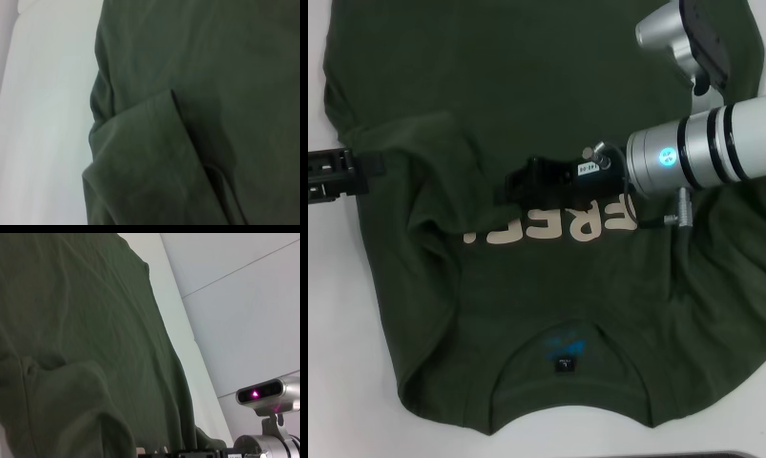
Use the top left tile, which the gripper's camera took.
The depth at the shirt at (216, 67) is 24.6 cm.
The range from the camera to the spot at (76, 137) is 39.8 cm.
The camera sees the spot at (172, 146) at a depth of 22.6 cm.
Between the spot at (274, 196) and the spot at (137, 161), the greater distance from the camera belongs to the spot at (137, 161).
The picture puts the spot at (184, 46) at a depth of 27.7 cm.
